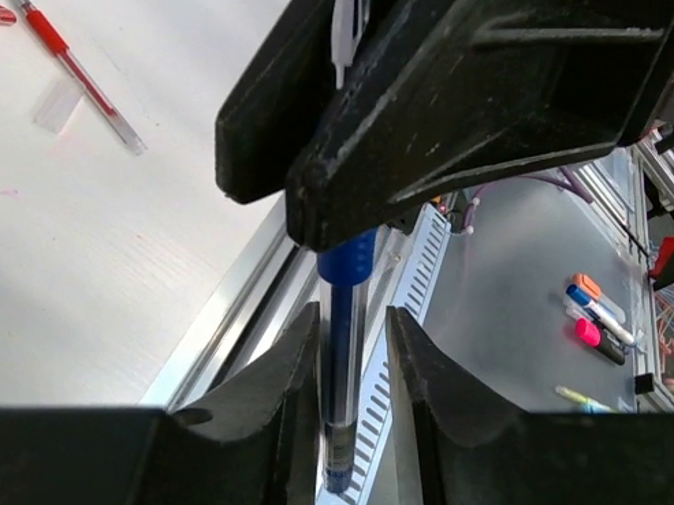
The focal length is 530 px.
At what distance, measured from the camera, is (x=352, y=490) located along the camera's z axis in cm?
37.5

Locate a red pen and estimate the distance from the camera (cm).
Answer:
(74, 68), 36.4 cm

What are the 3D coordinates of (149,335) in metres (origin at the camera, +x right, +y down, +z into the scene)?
(-0.114, 0.050, 0.331)

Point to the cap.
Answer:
[343, 257]

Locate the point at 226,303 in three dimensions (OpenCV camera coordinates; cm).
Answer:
(-7.6, 3.5, 37.4)

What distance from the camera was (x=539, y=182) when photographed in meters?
0.769

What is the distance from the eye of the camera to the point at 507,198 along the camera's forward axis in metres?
0.687

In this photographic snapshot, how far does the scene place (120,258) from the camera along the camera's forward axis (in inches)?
13.29

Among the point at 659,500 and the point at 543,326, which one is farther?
the point at 543,326

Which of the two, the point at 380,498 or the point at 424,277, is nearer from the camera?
the point at 380,498

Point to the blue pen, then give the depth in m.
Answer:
(341, 377), 0.120 m

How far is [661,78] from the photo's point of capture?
0.329 feet

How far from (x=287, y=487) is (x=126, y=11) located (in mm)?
429

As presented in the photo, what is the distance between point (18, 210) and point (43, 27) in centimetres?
13.4

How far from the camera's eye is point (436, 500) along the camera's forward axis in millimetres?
66

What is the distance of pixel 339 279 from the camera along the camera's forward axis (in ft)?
0.336

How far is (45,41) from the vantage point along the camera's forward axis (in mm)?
359

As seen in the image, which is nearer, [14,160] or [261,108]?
[261,108]

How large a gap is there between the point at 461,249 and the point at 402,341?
0.481 metres

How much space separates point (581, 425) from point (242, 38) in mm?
508
